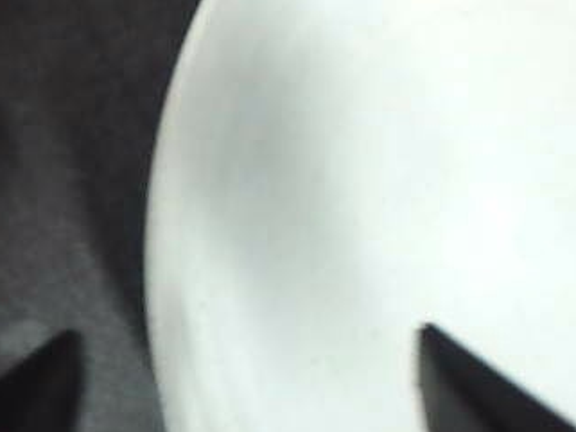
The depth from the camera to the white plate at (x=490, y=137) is 19.9cm.
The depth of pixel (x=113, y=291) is 17.1cm.
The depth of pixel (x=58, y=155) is 16.6cm.
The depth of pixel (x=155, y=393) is 17.5cm.
